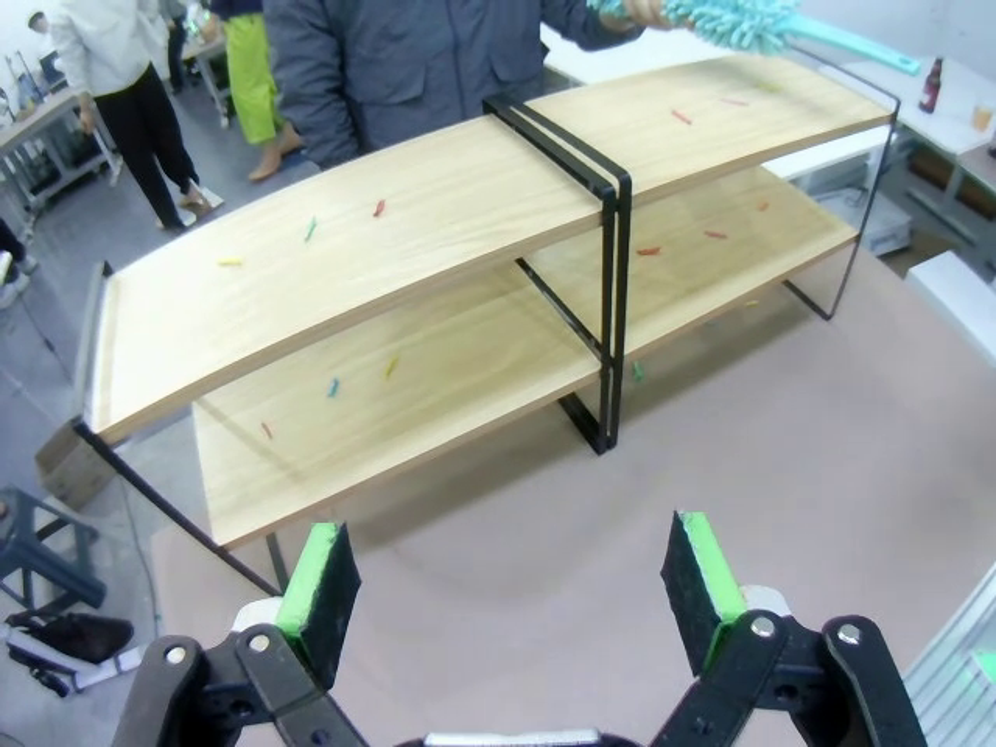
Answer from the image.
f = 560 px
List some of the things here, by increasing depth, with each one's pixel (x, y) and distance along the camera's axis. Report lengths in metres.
- brown glass bottle: [931, 91], 1.171 m
- black bag: [91, 638], 1.231 m
- cardboard box: [69, 469], 1.580 m

